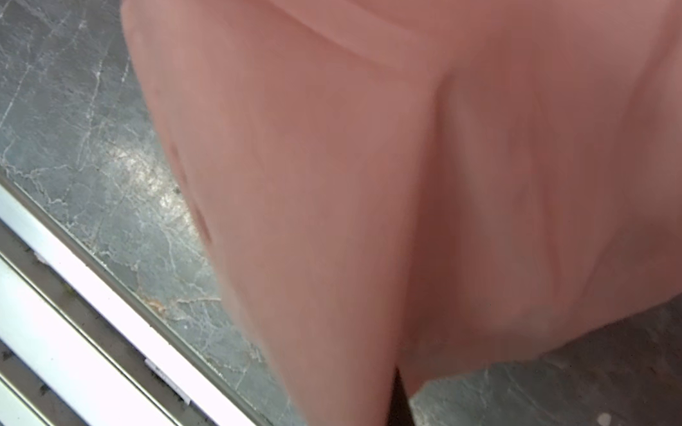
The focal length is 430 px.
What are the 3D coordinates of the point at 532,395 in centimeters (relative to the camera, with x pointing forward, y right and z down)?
(16.1, 6.7, 5.8)

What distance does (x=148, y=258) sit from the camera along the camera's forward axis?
0.165 meters

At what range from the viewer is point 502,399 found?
16.2cm

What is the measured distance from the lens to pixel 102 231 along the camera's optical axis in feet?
0.541

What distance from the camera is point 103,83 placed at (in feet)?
0.521

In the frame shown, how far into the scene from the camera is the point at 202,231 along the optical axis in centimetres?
15.9

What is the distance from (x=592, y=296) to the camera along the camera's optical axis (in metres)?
0.155

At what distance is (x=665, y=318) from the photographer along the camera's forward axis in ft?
0.509

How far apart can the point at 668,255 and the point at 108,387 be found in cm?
20.4

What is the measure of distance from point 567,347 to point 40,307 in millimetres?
189

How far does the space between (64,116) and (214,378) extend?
0.343ft

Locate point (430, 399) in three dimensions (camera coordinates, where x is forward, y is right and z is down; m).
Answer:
(0.163, 0.032, 0.059)

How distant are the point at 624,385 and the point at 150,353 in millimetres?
167

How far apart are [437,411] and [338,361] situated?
2.09 inches

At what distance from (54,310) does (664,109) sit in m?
0.228

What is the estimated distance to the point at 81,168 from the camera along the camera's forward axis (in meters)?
0.163

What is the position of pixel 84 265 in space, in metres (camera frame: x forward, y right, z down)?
(0.167, -0.093, 0.016)

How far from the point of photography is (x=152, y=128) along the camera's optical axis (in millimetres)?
159
